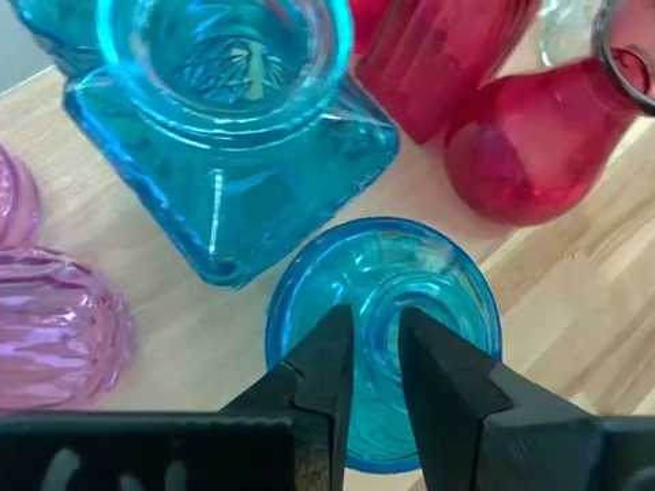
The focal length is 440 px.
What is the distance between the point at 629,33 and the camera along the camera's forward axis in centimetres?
12.7

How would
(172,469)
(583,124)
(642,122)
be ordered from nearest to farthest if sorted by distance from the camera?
(172,469) < (583,124) < (642,122)

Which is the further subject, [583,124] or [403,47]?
[403,47]

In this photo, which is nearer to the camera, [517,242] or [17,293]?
[17,293]

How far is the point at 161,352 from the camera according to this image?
0.325 metres

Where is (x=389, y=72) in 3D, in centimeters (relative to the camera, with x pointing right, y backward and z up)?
(2.8, -19.9, 7.8)

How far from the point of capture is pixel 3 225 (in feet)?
0.572

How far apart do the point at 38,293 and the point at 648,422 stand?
17.9 cm

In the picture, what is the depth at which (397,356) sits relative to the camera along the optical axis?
109 millimetres

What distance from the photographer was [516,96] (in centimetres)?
17.1

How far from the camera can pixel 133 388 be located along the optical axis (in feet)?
1.043

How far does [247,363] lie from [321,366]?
273mm

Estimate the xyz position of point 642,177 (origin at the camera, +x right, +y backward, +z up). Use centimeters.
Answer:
(29.8, -40.7, 6.4)

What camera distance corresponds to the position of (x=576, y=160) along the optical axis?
0.543 ft

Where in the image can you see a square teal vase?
(229, 149)

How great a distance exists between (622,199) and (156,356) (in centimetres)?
42.4

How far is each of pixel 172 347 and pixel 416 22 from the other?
26.9 cm

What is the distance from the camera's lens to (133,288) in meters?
0.332
